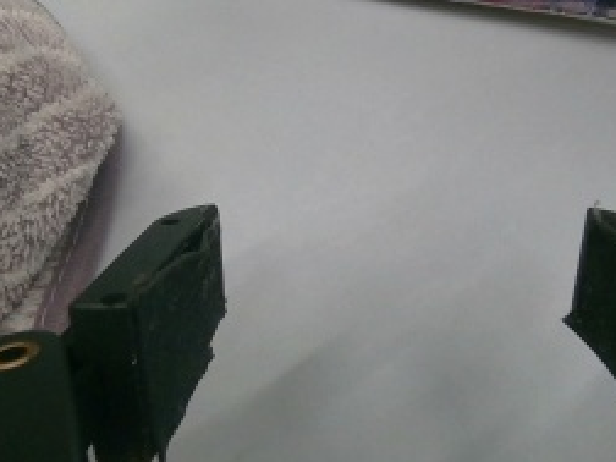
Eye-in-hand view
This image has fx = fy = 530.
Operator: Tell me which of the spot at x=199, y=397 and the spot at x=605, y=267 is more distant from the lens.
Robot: The spot at x=199, y=397, by depth.
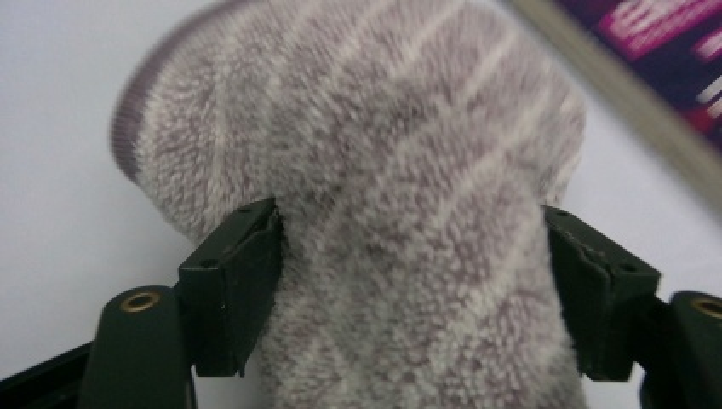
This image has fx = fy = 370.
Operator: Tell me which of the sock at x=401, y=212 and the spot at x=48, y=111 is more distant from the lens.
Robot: The spot at x=48, y=111, by depth.
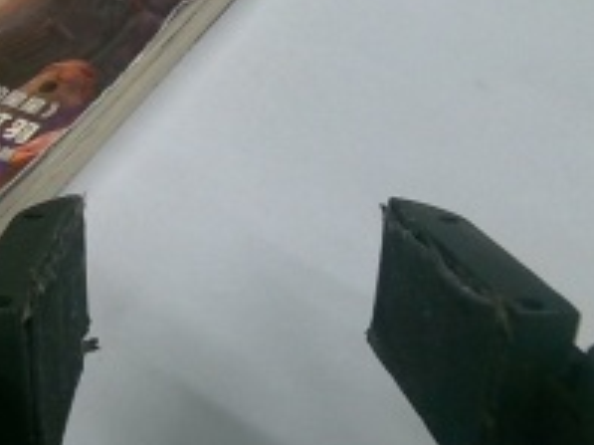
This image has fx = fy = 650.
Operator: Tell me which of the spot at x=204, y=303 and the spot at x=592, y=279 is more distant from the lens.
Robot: The spot at x=592, y=279, by depth.
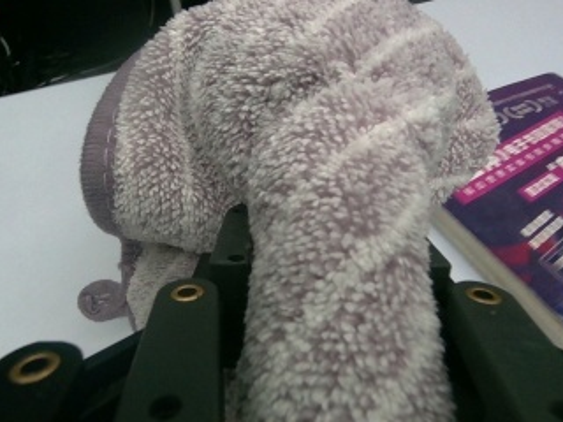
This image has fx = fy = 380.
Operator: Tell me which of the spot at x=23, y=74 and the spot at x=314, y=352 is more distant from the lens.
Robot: The spot at x=23, y=74, by depth.
